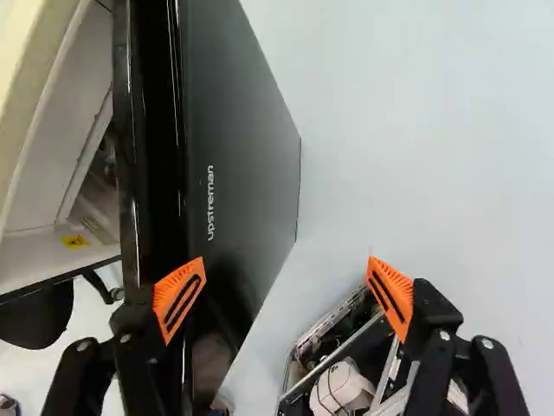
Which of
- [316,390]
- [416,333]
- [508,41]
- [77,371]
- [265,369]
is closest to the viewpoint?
[77,371]

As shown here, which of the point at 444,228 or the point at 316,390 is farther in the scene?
the point at 444,228

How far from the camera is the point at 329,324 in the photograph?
89.7 centimetres

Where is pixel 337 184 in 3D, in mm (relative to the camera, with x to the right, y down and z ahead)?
(225, -140, 890)

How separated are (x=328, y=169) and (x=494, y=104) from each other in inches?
25.94

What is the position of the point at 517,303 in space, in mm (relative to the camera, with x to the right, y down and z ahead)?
(968, 362, 827)

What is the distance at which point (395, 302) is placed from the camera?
0.440 feet

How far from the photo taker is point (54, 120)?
9.52 inches

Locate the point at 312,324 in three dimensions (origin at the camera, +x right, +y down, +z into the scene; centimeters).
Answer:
(13.0, 51.6, 99.2)

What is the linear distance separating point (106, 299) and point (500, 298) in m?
1.883

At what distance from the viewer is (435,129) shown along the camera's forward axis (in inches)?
31.52

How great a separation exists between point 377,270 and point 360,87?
0.901 meters

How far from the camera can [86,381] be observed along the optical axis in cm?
8.8

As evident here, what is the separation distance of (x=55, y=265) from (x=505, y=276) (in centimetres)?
136.0

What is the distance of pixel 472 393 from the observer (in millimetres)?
96

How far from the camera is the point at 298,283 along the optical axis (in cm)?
98.0

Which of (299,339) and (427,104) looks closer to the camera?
(427,104)

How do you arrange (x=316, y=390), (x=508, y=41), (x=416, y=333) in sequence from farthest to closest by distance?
(x=508, y=41)
(x=316, y=390)
(x=416, y=333)

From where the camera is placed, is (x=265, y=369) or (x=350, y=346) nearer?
(x=350, y=346)

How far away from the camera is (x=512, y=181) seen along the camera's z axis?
77.7cm

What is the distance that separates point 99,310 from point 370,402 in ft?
4.980

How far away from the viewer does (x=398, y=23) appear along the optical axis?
77.4 centimetres

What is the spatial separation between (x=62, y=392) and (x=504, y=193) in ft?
3.923
